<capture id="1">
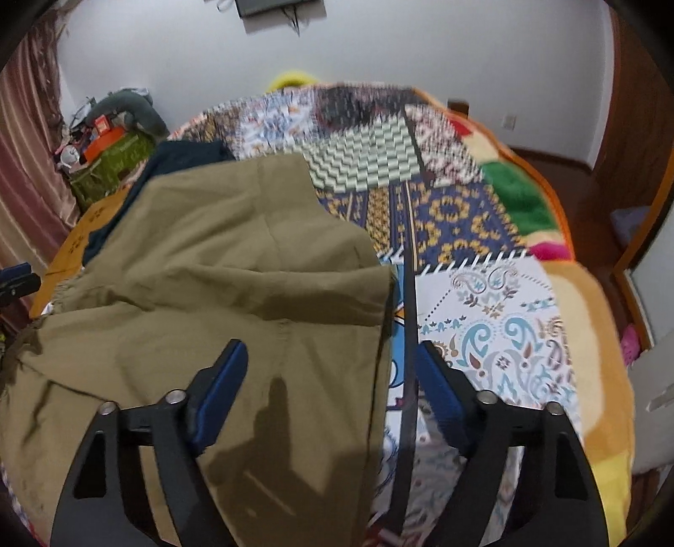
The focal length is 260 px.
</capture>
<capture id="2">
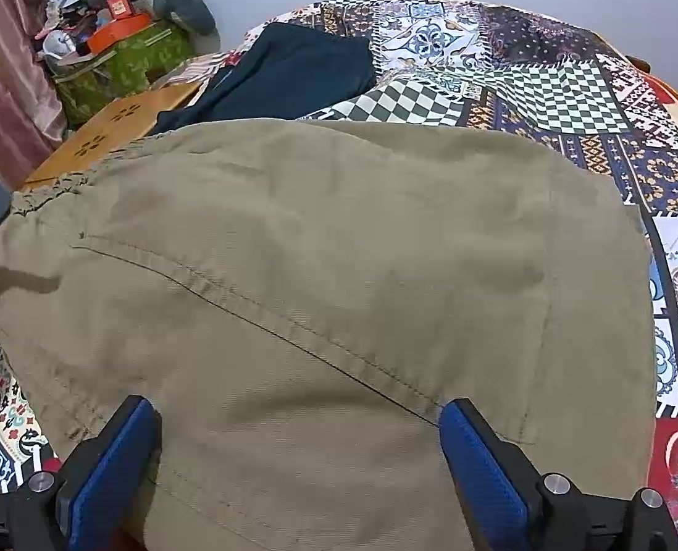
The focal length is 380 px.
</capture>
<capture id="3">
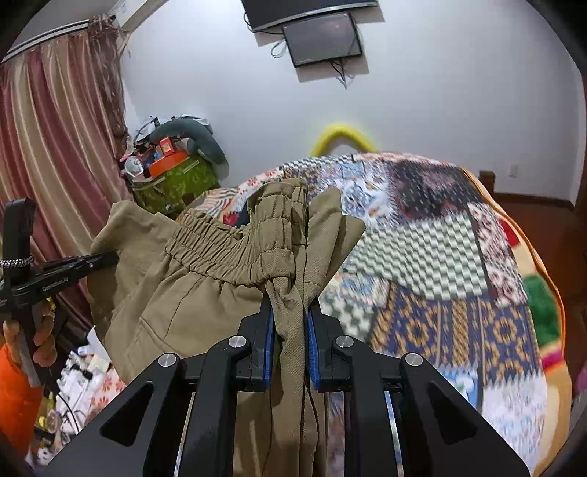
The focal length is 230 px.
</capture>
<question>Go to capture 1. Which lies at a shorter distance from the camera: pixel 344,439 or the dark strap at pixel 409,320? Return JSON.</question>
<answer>{"estimate": "pixel 344,439"}</answer>
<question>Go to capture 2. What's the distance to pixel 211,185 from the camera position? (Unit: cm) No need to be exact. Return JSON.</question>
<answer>{"estimate_cm": 17}</answer>
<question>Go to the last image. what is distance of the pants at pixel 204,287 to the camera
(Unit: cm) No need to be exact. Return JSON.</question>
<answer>{"estimate_cm": 16}</answer>
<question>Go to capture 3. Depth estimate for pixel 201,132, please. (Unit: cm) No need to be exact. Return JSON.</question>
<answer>{"estimate_cm": 137}</answer>
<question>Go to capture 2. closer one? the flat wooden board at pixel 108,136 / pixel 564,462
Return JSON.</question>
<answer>{"estimate": "pixel 564,462"}</answer>
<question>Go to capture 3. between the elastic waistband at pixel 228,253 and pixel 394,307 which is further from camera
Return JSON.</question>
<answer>{"estimate": "pixel 394,307"}</answer>
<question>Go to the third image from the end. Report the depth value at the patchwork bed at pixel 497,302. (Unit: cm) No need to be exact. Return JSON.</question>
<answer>{"estimate_cm": 14}</answer>
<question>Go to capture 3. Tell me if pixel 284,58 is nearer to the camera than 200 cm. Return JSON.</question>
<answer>{"estimate": true}</answer>
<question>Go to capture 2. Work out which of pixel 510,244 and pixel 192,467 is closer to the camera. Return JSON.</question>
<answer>{"estimate": "pixel 192,467"}</answer>
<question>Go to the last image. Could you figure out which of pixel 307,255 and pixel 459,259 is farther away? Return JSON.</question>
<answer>{"estimate": "pixel 459,259"}</answer>
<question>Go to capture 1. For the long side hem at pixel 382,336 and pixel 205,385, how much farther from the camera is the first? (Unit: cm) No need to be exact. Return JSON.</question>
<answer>{"estimate_cm": 8}</answer>
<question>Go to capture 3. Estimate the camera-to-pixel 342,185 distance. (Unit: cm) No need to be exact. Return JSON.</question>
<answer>{"estimate_cm": 60}</answer>
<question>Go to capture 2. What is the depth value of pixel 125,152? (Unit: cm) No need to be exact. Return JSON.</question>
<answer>{"estimate_cm": 21}</answer>
